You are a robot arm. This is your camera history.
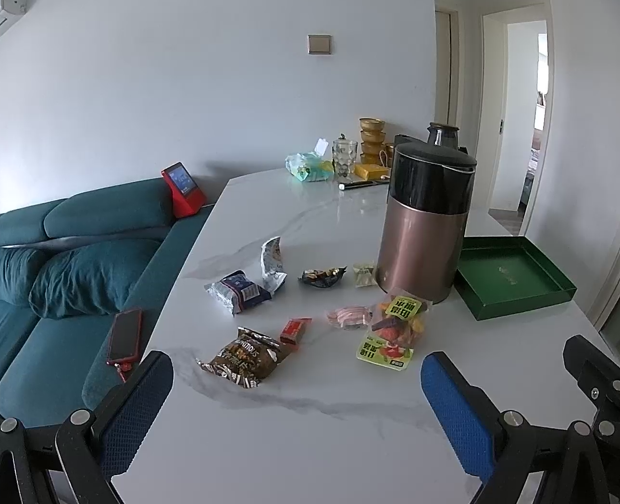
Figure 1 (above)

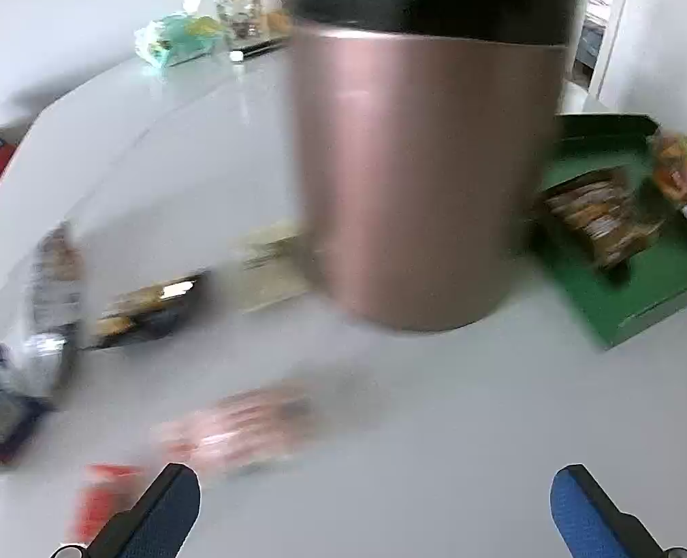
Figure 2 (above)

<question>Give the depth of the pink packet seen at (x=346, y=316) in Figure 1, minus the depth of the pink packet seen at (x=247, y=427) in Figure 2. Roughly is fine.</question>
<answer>24 cm</answer>
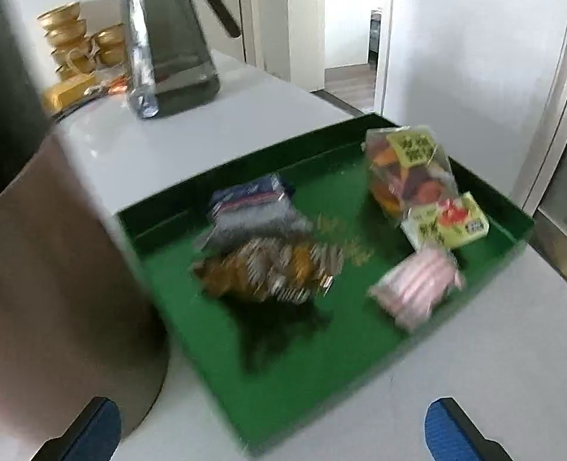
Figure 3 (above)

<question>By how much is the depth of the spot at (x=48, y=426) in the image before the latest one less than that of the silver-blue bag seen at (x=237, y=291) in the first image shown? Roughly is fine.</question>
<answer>24 cm</answer>
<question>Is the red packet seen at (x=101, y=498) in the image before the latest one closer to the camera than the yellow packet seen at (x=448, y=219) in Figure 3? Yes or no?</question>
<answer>yes</answer>
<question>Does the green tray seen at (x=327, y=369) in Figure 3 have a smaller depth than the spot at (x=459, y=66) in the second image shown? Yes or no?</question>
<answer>no</answer>
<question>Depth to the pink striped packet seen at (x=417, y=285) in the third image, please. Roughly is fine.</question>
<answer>24 cm</answer>
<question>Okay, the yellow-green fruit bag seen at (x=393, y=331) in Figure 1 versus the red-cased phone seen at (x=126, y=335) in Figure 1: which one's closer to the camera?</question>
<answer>the yellow-green fruit bag</answer>
